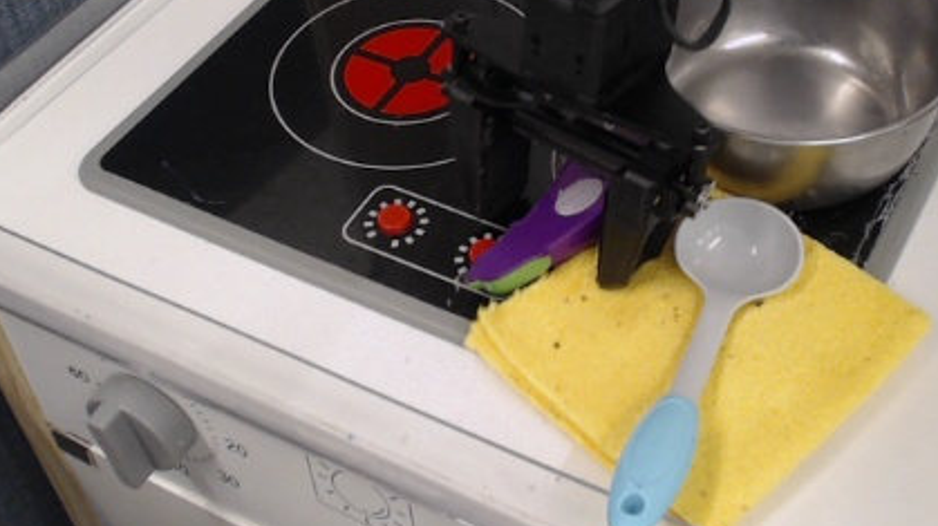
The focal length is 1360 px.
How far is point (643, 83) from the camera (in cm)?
41.9
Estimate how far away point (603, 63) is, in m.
0.401
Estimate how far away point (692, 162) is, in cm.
40.7
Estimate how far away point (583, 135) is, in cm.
42.7
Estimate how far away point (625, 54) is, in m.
0.411
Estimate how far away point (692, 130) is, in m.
0.403
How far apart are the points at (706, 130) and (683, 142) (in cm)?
0.9
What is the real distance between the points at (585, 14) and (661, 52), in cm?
5.0
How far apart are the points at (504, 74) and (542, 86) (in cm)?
3.6
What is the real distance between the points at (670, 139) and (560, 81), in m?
0.038
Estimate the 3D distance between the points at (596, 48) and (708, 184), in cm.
5.6
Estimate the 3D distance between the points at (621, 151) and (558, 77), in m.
0.032
